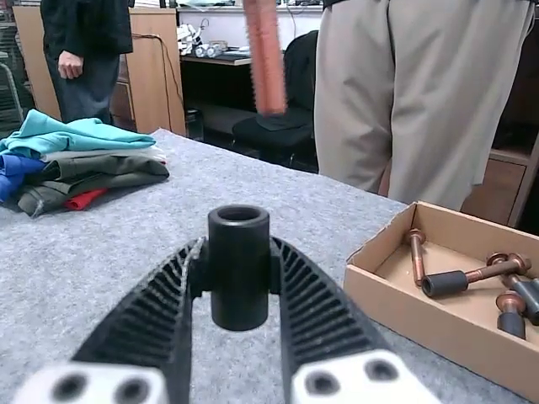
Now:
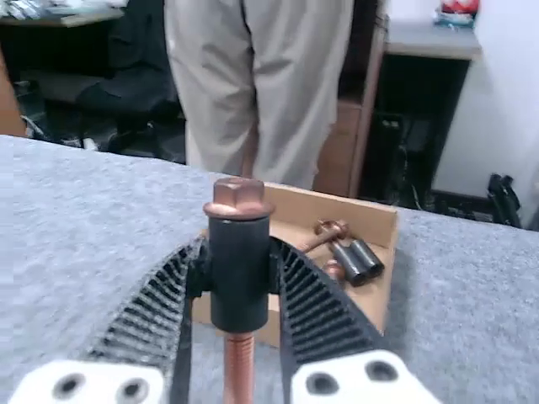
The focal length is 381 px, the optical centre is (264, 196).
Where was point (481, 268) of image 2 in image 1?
out of view
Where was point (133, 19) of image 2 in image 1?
[293, 61]
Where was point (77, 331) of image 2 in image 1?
hidden
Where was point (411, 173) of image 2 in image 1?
out of view
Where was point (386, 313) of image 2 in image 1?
out of view
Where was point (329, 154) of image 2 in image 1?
[480, 209]
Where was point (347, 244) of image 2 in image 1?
[527, 280]
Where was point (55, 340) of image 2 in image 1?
hidden
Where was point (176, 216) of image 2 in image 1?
[336, 224]
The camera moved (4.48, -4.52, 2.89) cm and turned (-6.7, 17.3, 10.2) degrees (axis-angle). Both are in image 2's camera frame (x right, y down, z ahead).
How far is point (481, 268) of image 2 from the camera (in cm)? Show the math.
In image 1: out of view, so can't triangulate
Depth ≈ 33.2 cm
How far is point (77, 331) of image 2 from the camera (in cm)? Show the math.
In image 1: hidden, so can't triangulate
Depth ≈ 29.3 cm
